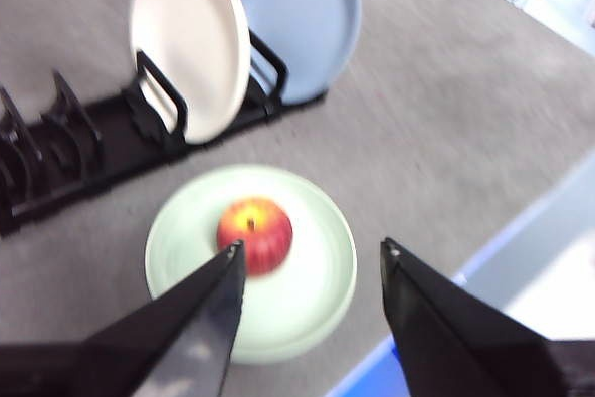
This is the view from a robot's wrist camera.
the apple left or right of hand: left
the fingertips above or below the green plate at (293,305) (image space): above
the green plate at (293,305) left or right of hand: left
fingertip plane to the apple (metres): 0.25
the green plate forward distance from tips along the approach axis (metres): 0.24
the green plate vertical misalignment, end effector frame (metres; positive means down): 0.21
